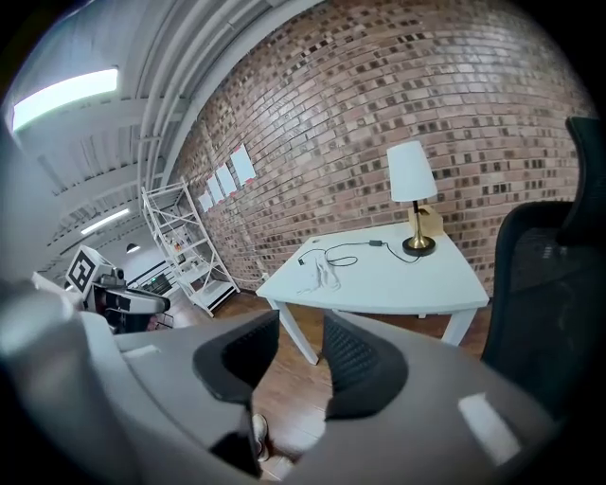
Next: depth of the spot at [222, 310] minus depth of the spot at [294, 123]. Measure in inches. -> From the viewpoint, the spot at [222, 310] is farther than the spot at [294, 123] by approximately 44.5 in.
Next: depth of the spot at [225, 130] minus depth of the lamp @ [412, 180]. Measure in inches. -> From the viewpoint, the spot at [225, 130] is farther than the lamp @ [412, 180] by approximately 25.1 in.
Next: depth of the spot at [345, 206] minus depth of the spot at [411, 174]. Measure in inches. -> From the viewpoint, the spot at [345, 206] is farther than the spot at [411, 174] by approximately 19.7 in.
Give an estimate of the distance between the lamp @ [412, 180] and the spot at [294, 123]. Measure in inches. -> A straight line from the lamp @ [412, 180] to the spot at [294, 123] would be 30.8 in long.
